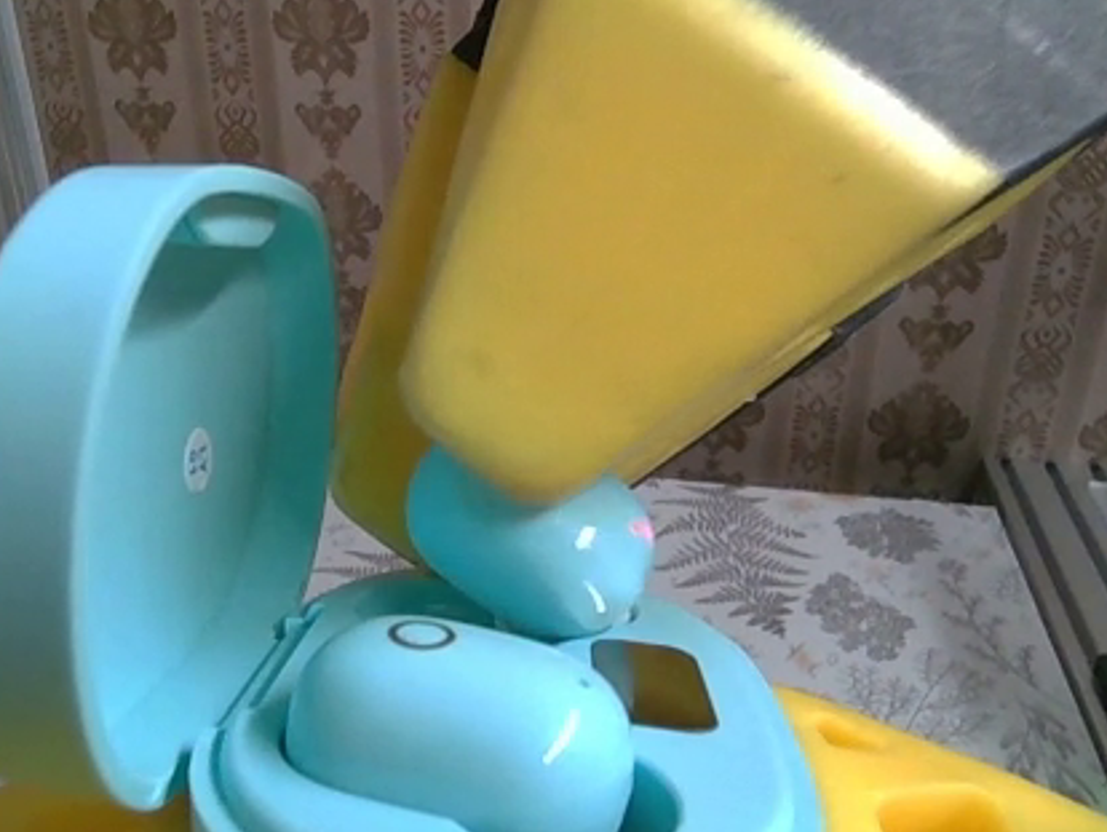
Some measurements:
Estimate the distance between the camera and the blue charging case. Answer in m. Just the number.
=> 0.069
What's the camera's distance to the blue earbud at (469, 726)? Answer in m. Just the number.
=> 0.056
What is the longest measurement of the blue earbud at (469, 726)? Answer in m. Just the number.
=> 0.020
